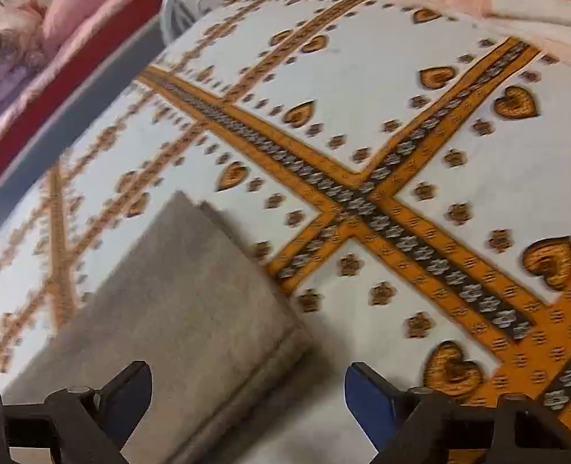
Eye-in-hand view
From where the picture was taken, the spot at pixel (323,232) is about 213 mm away.
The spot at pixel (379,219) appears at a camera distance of 201 mm.
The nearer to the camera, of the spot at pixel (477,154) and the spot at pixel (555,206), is the spot at pixel (555,206).
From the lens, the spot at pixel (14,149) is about 995 mm away.
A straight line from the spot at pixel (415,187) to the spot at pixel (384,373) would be 92 mm long.
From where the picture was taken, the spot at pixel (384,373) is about 156 mm away.
